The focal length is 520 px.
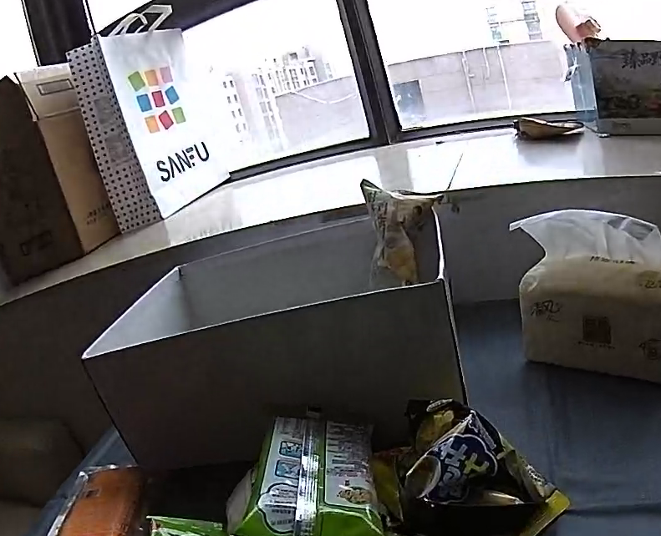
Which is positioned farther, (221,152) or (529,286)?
(221,152)

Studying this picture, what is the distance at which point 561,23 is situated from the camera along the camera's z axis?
0.812 meters

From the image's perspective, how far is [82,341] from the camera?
754 millimetres

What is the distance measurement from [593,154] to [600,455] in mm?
416

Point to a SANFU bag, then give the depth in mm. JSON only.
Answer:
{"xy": [151, 117], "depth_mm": 967}

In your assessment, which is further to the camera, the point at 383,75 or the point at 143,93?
the point at 383,75

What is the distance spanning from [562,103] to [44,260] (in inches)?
42.33

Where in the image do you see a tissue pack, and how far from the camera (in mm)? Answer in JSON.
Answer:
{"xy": [607, 313], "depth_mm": 344}

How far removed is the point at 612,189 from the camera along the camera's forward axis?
1.498 feet

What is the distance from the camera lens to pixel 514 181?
50.0 centimetres

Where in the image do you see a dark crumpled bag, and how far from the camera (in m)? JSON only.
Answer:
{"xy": [465, 467], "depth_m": 0.229}

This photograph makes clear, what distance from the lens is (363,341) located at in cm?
33.4

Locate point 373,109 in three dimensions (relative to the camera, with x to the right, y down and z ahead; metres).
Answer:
(0.085, -0.341, 1.058)

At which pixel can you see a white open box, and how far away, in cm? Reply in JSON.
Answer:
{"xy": [289, 355], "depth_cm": 34.5}

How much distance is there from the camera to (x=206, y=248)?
2.059 feet

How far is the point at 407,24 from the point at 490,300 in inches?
28.34

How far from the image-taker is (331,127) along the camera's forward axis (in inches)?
44.74

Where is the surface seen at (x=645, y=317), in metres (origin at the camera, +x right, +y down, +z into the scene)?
(0.227, 0.024, 0.324)

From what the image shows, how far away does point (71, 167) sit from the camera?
874 millimetres

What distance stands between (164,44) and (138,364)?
90.6 centimetres

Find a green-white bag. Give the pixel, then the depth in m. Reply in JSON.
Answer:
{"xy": [318, 484], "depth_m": 0.254}

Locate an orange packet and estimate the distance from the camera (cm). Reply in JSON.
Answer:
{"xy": [93, 526], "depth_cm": 30.2}

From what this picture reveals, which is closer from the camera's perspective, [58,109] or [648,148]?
[648,148]
